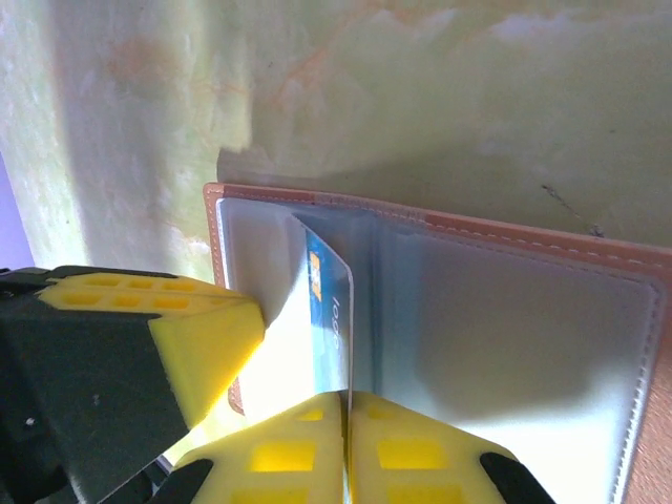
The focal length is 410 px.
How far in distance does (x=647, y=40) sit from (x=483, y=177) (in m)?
0.035

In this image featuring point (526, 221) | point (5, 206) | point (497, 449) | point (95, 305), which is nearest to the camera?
point (497, 449)

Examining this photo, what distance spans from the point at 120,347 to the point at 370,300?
68 millimetres

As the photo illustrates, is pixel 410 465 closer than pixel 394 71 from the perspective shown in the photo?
Yes

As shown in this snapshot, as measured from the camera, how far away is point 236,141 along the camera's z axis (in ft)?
0.479

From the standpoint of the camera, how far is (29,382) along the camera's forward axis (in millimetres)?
100

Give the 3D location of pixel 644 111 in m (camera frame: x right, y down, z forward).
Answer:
(0.051, -0.024, 0.068)

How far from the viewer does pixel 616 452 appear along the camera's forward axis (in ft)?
0.273

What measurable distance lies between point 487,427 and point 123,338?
0.317 ft

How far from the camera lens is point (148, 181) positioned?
0.204m

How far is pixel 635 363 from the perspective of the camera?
77 millimetres

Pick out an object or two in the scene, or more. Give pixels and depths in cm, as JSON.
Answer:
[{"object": "blue card", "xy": [328, 303], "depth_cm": 11.7}]

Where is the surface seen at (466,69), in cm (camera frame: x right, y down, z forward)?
(2.7, -3.9, 8.6)

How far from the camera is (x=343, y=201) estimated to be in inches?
4.65

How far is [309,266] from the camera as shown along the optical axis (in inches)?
4.84

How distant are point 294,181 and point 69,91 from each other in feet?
0.664

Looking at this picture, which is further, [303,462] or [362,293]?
[362,293]

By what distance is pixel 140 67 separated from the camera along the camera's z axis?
0.180 metres
